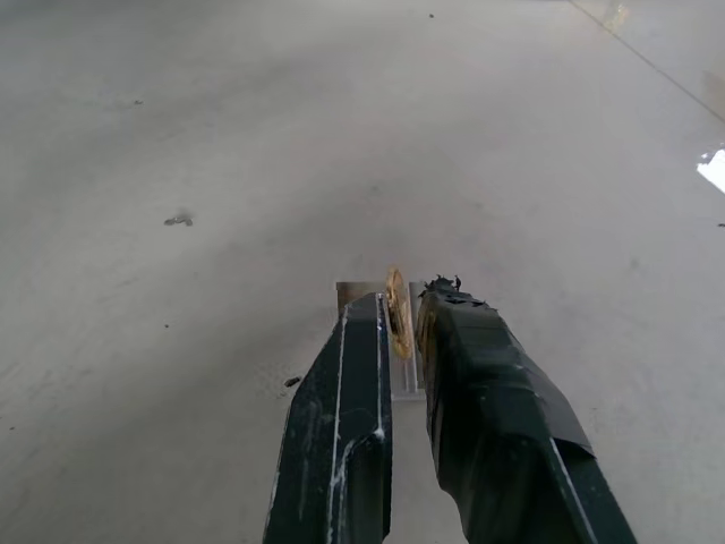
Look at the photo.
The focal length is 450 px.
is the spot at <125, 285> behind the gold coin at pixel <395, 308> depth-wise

yes

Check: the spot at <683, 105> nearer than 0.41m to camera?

yes

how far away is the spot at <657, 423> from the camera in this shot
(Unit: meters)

Maybe 0.126m.

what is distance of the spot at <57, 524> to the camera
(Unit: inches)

Close to 4.0in.

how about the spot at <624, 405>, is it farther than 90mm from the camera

yes

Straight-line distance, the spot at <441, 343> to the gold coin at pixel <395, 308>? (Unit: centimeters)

Around 3.0cm, point to point.

